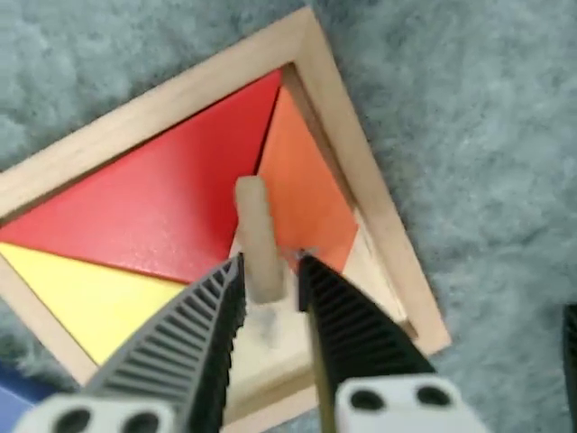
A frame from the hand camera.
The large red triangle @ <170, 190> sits 11.5 centimetres from the camera.
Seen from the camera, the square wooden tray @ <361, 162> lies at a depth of 11.7 centimetres.
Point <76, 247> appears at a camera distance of 12.0 centimetres.
